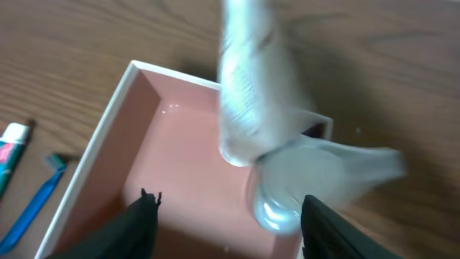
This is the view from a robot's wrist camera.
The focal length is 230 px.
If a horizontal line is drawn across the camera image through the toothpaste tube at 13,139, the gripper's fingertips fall below it.
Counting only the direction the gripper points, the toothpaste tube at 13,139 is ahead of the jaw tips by 17.1 cm.
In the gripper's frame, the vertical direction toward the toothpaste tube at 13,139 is down.
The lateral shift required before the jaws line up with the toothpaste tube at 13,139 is 25.6 cm left.
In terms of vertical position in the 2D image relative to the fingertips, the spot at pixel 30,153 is further up.
